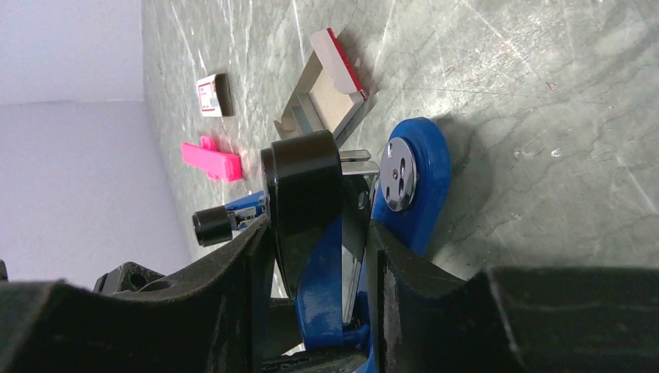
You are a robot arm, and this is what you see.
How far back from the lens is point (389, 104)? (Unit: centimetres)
14.9 cm.

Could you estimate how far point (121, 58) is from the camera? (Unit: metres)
0.707 m.

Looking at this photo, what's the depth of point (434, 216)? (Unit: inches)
4.7 in.

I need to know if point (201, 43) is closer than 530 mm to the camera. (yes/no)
Yes.

